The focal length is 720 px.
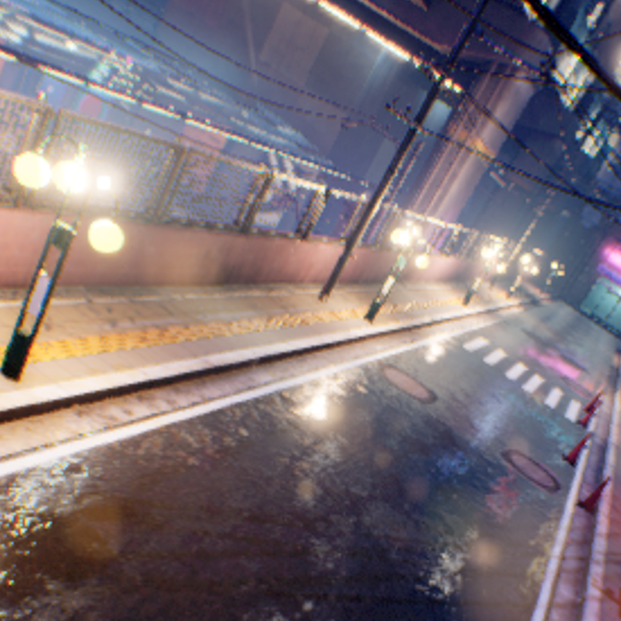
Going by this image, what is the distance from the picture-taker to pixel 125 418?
333 inches

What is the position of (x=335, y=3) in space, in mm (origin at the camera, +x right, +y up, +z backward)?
(1277, 11798, -32458)

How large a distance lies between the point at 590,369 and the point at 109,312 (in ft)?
88.2

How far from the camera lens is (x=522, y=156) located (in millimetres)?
42006

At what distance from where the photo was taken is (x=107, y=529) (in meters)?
6.53

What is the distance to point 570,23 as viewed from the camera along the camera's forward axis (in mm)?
29865

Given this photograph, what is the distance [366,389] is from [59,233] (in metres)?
7.50

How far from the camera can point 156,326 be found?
10.9m

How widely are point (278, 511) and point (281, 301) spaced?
748 centimetres

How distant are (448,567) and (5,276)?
6.48 m

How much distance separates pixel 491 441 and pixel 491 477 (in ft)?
6.77

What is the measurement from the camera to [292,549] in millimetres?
7570

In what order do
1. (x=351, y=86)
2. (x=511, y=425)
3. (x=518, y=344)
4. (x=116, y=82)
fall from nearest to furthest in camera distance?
(x=511, y=425), (x=518, y=344), (x=351, y=86), (x=116, y=82)

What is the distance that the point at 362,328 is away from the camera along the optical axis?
54.6ft

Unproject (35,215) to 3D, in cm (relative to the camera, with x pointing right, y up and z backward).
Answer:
(-313, 98, -931)

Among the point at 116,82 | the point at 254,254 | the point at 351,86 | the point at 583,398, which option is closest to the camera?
the point at 254,254

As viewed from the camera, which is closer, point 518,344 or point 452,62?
point 452,62

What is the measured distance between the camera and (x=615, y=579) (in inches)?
419

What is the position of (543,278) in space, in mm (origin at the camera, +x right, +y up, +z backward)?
(19703, 2444, -60908)

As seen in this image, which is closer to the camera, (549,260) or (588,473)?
(588,473)

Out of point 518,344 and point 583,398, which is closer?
point 583,398

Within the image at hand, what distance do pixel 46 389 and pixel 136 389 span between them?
1.36 meters

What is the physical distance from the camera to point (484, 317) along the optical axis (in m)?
28.9
